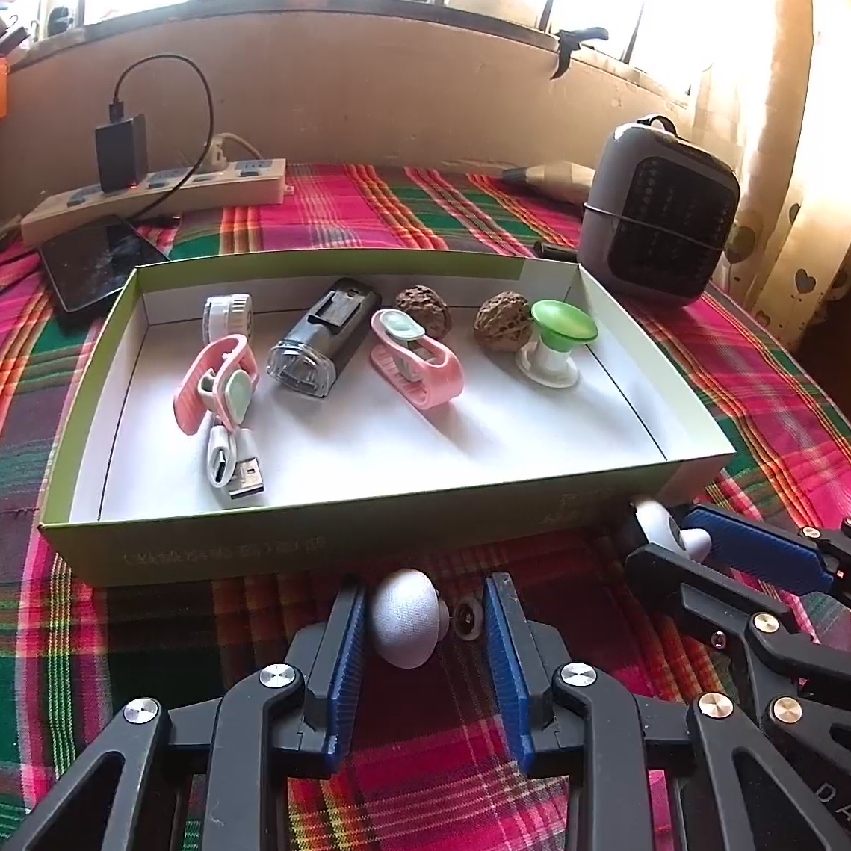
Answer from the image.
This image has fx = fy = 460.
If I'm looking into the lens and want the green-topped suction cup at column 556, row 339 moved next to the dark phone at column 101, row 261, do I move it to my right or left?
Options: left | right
right
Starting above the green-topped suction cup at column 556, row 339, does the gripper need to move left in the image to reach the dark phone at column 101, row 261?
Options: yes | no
yes
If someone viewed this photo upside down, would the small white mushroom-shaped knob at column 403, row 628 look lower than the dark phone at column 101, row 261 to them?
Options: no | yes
no
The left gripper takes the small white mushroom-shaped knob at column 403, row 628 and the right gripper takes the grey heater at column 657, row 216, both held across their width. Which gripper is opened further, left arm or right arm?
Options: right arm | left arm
right arm
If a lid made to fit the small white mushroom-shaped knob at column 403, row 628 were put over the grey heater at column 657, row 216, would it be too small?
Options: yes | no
yes
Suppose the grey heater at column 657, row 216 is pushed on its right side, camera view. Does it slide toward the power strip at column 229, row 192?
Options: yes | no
yes
